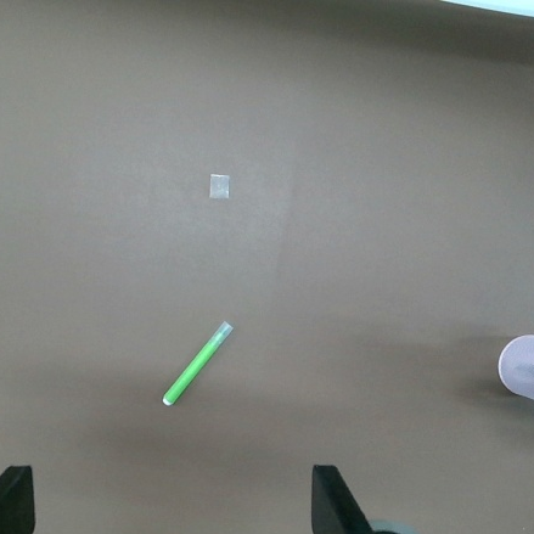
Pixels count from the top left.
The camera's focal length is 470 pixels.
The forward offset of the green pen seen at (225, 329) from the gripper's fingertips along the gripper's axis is 45 centimetres.
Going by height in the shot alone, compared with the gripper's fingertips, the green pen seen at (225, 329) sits higher.
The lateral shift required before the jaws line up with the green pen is 4 centimetres right.
